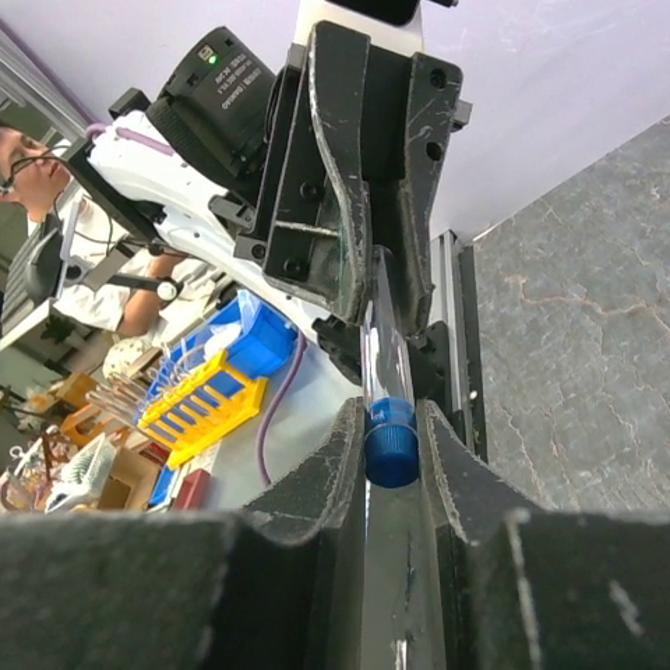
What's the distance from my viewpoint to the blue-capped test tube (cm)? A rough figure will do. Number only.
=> 12
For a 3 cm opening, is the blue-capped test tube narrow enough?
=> Yep.
